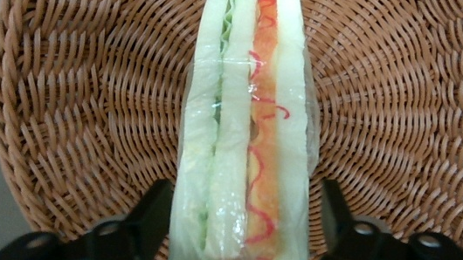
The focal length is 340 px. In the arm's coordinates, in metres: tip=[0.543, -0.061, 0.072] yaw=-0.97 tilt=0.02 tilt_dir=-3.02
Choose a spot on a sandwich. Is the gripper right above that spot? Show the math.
Sandwich: pixel (255, 106)
Where the gripper would land: (248, 192)
Error right in the picture ≈ 0.006 m
Error up in the picture ≈ 0.048 m
Picture right, in the arm's axes = (cos(yaw), sin(yaw)) = (cos(-0.97), sin(-0.97)) = (0.565, -0.825)
Picture up, in the arm's axes = (-sin(yaw), cos(yaw)) = (0.825, 0.565)
Move = error right × picture right + error up × picture up = 0.006 × (0.565, -0.825) + 0.048 × (0.825, 0.565) = (0.043, 0.022) m
Goal = tip + move = (0.543, -0.061) + (0.043, 0.022) = (0.586, -0.039) m
Distance to move = √(0.043² + 0.022²) = 0.048 m
Lined up (within 0.02 m)? 0.048 ≥ 0.02, so no
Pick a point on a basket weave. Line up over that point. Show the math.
Basket weave: pixel (411, 44)
Where the gripper would land: (248, 192)
Error right in the picture ≈ 0.096 m
Error up in the picture ≈ 0.066 m
Picture right, in the arm's axes = (cos(yaw), sin(yaw)) = (cos(-0.97), sin(-0.97)) = (0.565, -0.825)
Picture up, in the arm's axes = (-sin(yaw), cos(yaw)) = (0.825, 0.565)
Move = error right × picture right + error up × picture up = 0.096 × (0.565, -0.825) + 0.066 × (0.825, 0.565) = (0.109, -0.042) m
Goal = tip + move = (0.543, -0.061) + (0.109, -0.042) = (0.652, -0.103) m
Distance to move = √(0.109² + (-0.042)²) = 0.117 m
Lined up before moving (within 0.02 m)? 0.117 ≥ 0.02, so no
